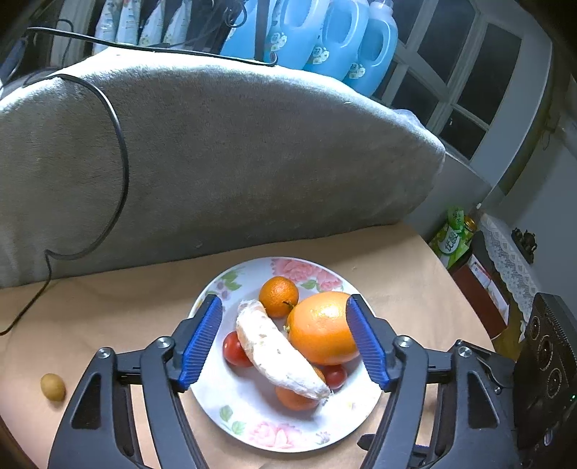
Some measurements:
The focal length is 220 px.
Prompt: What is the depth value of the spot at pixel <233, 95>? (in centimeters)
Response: 12.0 centimeters

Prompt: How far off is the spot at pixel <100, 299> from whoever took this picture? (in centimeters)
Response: 15.4 centimeters

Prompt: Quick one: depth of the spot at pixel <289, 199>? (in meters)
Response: 0.221 meters

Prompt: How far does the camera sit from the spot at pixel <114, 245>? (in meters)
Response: 0.160 meters

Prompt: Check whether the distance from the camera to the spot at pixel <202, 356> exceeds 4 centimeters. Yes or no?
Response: yes

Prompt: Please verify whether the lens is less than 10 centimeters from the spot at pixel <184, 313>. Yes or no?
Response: no

